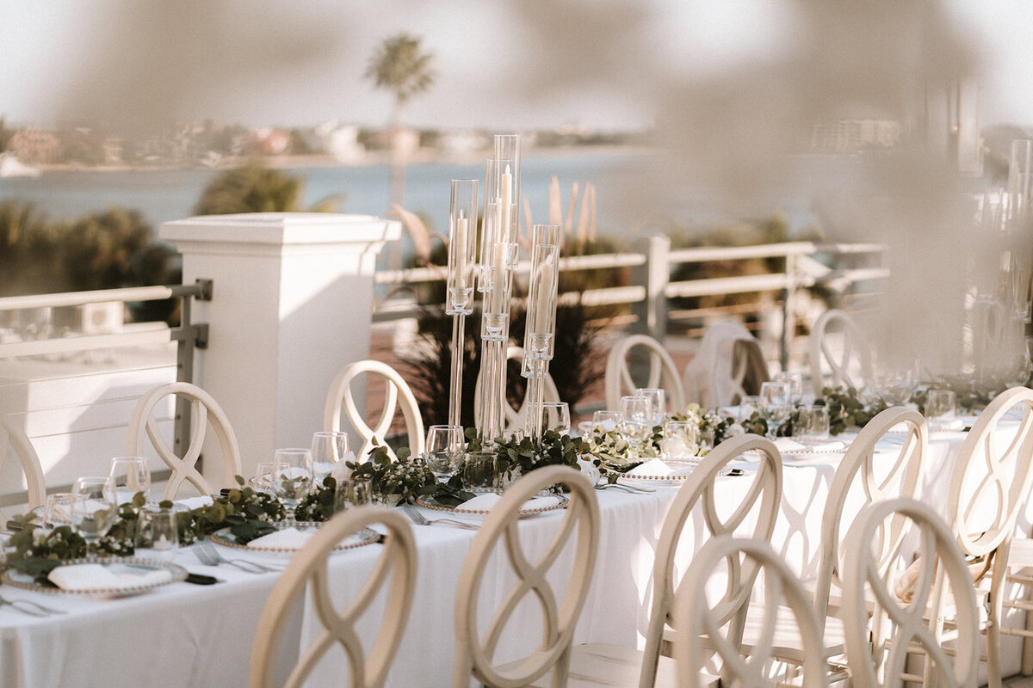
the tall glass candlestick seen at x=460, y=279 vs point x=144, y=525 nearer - point x=144, y=525
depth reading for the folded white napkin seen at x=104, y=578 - 3.4 metres
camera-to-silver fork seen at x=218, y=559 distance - 3.7 metres
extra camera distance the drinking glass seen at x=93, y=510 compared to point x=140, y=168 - 1.7 metres
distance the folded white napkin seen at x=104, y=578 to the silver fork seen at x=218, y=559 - 0.3 metres
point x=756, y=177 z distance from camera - 3.4 metres
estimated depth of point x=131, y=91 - 1.8 metres
